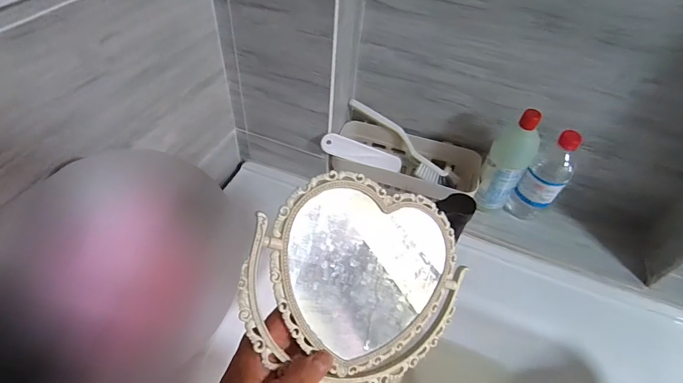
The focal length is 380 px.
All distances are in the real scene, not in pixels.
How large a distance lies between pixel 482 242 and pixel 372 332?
1.509 feet

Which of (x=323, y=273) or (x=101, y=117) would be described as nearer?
(x=323, y=273)

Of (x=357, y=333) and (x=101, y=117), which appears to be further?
(x=101, y=117)

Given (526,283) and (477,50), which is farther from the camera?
(526,283)

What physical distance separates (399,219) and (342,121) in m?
0.417

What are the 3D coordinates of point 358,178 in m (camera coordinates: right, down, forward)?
(0.014, -0.010, 0.305)

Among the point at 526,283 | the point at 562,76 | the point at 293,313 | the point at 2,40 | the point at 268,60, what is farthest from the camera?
the point at 526,283

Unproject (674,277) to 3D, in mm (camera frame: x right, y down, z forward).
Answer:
(482, 125, 551)

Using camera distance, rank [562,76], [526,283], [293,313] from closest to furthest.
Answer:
[293,313] → [562,76] → [526,283]

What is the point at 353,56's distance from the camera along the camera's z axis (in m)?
0.637

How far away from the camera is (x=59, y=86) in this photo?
38.7cm

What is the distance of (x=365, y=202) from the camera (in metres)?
0.304

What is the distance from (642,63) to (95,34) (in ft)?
2.132

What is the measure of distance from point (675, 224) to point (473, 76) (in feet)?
1.228

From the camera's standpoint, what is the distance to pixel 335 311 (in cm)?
29.8

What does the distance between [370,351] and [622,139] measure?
543mm

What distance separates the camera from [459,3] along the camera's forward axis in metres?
0.540

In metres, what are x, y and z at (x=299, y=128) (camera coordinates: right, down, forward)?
(-0.074, -0.112, 0.672)

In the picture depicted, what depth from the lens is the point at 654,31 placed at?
0.455 m

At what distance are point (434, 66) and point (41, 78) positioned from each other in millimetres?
516

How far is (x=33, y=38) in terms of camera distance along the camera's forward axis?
0.351 meters

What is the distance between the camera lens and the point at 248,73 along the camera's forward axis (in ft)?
2.074

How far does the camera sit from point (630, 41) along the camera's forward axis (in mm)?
471
